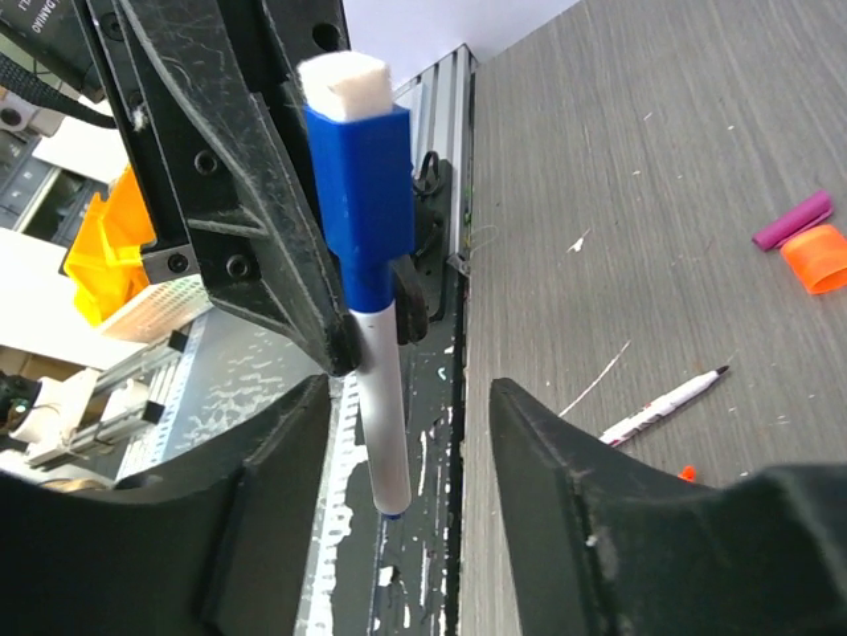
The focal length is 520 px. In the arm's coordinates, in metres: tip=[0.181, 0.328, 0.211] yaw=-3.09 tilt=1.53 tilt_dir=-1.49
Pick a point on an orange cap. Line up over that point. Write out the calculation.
Orange cap: at (815, 252)
Spot straight below the gripper: (408, 386)
Offset right in the picture ≈ 0.134 m
Offset up in the picture ≈ 0.117 m
Picture right, in the arm's axes = (cos(yaw), sin(yaw)) = (cos(-3.09), sin(-3.09)) = (-0.999, -0.052)
Picture up, in the arm's axes = (-sin(yaw), cos(yaw)) = (0.052, -0.999)
Move = offset right × picture right + offset up × picture up = 0.134 × (-0.999, -0.052) + 0.117 × (0.052, -0.999) = (-0.128, -0.124) m
Goal = tip + move = (0.181, 0.328) + (-0.128, -0.124) = (0.053, 0.204) m
Distance to move = √((-0.128)² + (-0.124)²) = 0.178 m
Lined up before the move (within 0.02 m)? 0.178 ≥ 0.02, so no
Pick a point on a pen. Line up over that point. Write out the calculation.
Pen: at (683, 394)
Spot straight below the gripper: (408, 386)
Offset right in the picture ≈ 0.049 m
Offset up in the picture ≈ 0.067 m
Picture right, in the arm's axes = (cos(yaw), sin(yaw)) = (cos(-3.09), sin(-3.09)) = (-0.999, -0.052)
Picture up, in the arm's axes = (-sin(yaw), cos(yaw)) = (0.052, -0.999)
Move = offset right × picture right + offset up × picture up = 0.049 × (-0.999, -0.052) + 0.067 × (0.052, -0.999) = (-0.045, -0.069) m
Goal = tip + move = (0.181, 0.328) + (-0.045, -0.069) = (0.136, 0.259) m
Distance to move = √((-0.045)² + (-0.069)²) = 0.082 m
Lined up before the move (within 0.02 m)? 0.082 ≥ 0.02, so no
